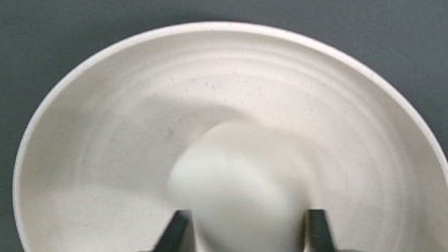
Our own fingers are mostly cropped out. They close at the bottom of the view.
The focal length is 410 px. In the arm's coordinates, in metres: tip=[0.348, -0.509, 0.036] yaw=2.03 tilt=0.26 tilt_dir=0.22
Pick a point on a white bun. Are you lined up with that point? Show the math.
White bun: pixel (238, 191)
Where the gripper would land: (251, 246)
Error right in the image ≈ -0.005 m
Error up in the image ≈ 0.021 m
Image right, in the arm's axes = (cos(yaw), sin(yaw)) = (cos(2.03), sin(2.03)) = (-0.443, 0.896)
Image up, in the arm's axes = (-sin(yaw), cos(yaw)) = (-0.896, -0.443)
Move = error right × image right + error up × image up = -0.005 × (-0.443, 0.896) + 0.021 × (-0.896, -0.443) = (-0.017, -0.014) m
Goal = tip + move = (0.348, -0.509) + (-0.017, -0.014) = (0.331, -0.523) m
Distance to move = √((-0.017)² + (-0.014)²) = 0.022 m
Lined up (within 0.02 m)? 0.022 ≥ 0.02, so no
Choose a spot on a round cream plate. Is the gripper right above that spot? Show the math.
Round cream plate: pixel (104, 121)
Where the gripper would land: (251, 246)
Error right in the image ≈ -0.067 m
Error up in the image ≈ 0.043 m
Image right, in the arm's axes = (cos(yaw), sin(yaw)) = (cos(2.03), sin(2.03)) = (-0.443, 0.896)
Image up, in the arm's axes = (-sin(yaw), cos(yaw)) = (-0.896, -0.443)
Move = error right × image right + error up × image up = -0.067 × (-0.443, 0.896) + 0.043 × (-0.896, -0.443) = (-0.009, -0.079) m
Goal = tip + move = (0.348, -0.509) + (-0.009, -0.079) = (0.339, -0.588) m
Distance to move = √((-0.009)² + (-0.079)²) = 0.080 m
Lined up (within 0.02 m)? 0.080 ≥ 0.02, so no
